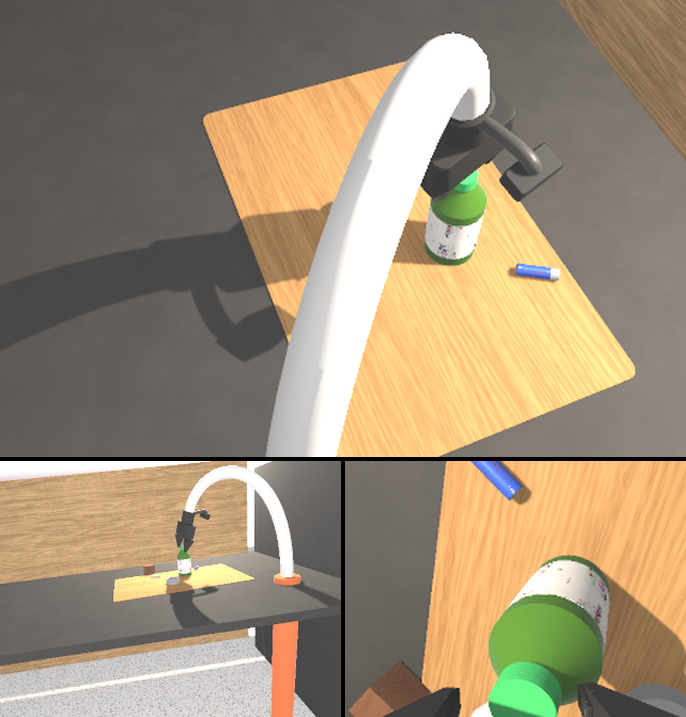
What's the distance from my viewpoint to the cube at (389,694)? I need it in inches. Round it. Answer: 12 inches
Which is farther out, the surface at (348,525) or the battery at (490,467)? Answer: the surface at (348,525)
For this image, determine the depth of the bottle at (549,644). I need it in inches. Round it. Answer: 6 inches
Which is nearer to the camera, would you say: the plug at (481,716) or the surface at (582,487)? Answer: the surface at (582,487)
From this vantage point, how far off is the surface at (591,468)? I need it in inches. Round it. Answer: 9 inches
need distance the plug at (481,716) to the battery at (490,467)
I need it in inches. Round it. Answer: 9 inches
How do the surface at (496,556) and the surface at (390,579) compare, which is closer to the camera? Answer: the surface at (496,556)
